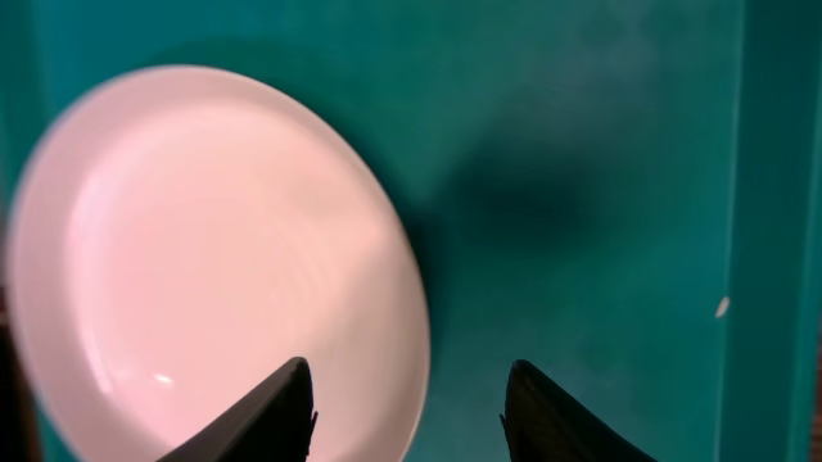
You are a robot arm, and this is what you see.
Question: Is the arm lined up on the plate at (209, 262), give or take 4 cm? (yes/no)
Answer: no

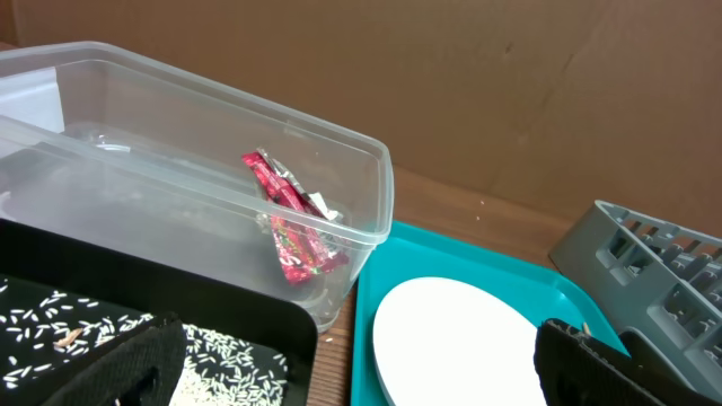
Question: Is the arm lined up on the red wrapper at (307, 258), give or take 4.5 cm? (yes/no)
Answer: no

